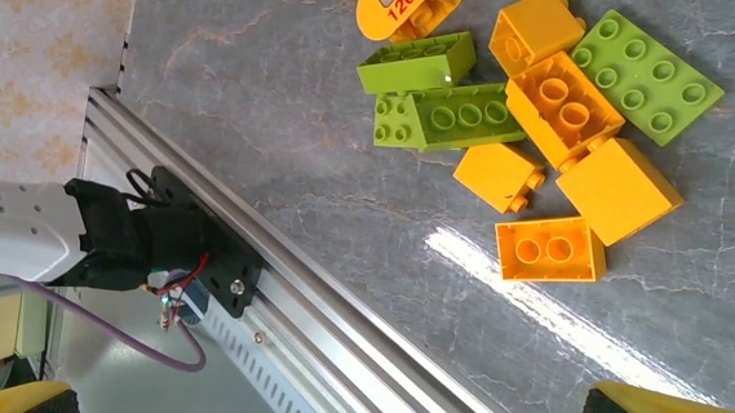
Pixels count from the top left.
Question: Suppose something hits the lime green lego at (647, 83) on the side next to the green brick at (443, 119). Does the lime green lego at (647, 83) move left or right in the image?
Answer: right

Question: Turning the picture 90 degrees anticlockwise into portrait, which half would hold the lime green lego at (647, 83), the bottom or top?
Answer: top

